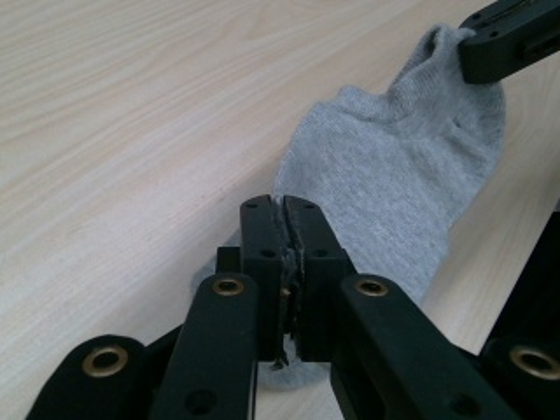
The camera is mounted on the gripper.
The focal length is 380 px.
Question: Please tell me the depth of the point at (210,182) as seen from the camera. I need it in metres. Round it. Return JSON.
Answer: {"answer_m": 0.21}

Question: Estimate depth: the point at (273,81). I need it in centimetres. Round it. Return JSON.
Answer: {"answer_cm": 27}

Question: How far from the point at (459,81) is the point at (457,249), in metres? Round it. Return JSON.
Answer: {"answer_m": 0.10}

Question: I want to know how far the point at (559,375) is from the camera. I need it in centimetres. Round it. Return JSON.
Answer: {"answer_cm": 6}

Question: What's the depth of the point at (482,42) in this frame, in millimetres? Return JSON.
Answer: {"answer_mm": 155}

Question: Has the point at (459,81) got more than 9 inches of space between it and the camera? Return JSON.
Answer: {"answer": false}

